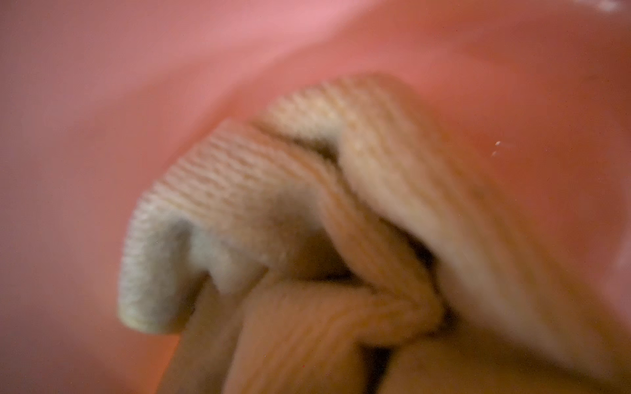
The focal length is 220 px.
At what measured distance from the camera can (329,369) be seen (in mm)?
52

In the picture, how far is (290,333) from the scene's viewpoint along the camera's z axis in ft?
0.19

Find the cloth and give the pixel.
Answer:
[307,222]
